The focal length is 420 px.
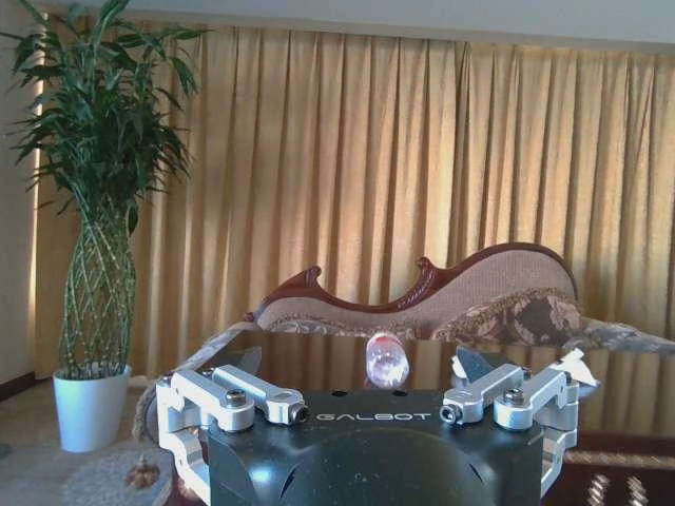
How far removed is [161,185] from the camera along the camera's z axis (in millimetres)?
2622

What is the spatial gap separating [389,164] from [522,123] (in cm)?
91.9

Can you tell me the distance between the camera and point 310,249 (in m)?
2.68

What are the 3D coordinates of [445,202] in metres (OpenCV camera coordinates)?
(0.672, -0.349, 2.618)

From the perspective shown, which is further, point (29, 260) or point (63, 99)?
point (29, 260)

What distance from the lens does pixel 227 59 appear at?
2.63 metres

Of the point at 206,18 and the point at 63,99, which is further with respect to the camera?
the point at 206,18

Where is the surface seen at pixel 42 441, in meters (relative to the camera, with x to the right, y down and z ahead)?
(-1.419, 0.877, 1.976)

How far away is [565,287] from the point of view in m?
2.09

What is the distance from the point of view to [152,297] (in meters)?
2.65

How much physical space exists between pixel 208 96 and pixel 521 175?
2088 millimetres

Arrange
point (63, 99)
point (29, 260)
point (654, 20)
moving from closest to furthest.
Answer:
point (63, 99), point (654, 20), point (29, 260)

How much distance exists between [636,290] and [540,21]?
1805mm

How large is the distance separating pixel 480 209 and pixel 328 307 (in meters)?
1.28

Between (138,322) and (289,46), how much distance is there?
2.00 m

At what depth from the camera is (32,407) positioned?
2.32m

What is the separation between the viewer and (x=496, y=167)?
2.70 metres

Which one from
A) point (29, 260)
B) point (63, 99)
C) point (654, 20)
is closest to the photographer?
point (63, 99)

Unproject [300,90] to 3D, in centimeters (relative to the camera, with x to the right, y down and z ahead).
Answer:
(-24.8, -107.4, 264.5)

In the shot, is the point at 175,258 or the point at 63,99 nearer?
the point at 63,99

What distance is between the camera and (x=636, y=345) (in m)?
1.42

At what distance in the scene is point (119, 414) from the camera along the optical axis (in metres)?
2.03

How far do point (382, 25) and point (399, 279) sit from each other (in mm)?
1548
